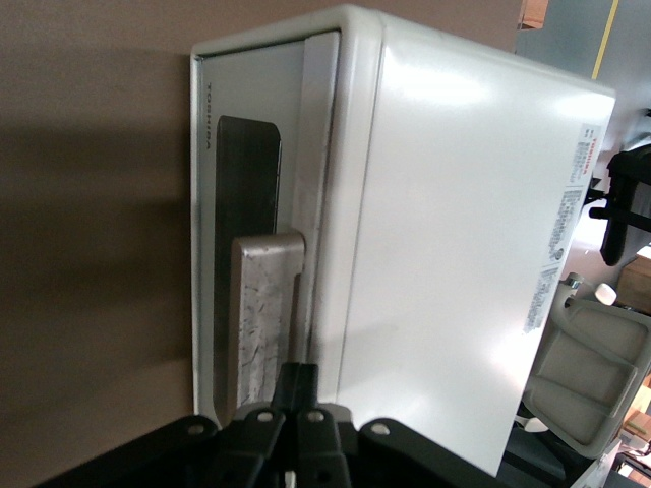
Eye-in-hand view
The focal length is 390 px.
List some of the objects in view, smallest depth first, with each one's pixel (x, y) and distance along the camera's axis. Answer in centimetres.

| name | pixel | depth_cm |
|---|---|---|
| white toshiba appliance | [391, 205] | 15.6 |
| gray office chair | [592, 359] | 119.0 |

